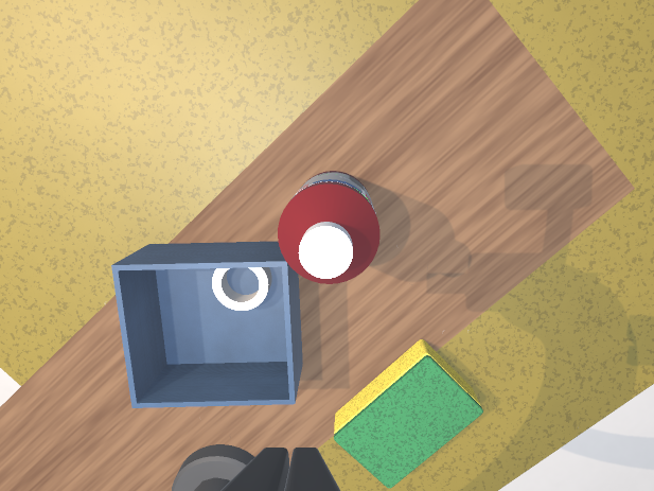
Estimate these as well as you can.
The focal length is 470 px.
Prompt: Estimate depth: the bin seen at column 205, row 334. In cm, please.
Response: about 43.5 centimeters

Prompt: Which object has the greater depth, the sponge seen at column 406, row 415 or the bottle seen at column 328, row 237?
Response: the sponge

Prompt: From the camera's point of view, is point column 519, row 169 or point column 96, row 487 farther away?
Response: point column 96, row 487

